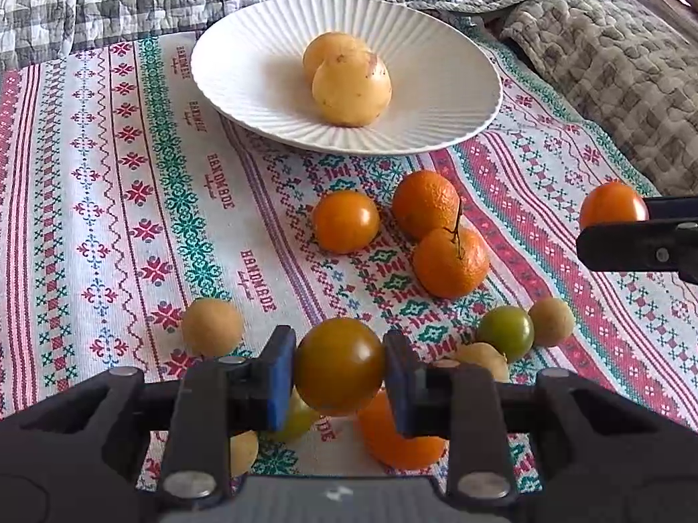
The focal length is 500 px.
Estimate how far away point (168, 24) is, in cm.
38.4
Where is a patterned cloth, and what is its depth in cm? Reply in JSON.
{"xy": [39, 222], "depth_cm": 24.9}
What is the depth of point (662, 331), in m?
0.25
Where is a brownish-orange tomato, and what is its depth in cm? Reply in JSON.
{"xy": [339, 364], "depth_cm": 13.5}
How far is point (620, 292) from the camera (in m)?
0.27
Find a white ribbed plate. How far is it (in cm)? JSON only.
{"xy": [246, 69], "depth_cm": 33.6}
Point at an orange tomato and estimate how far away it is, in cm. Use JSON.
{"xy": [345, 220], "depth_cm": 25.5}
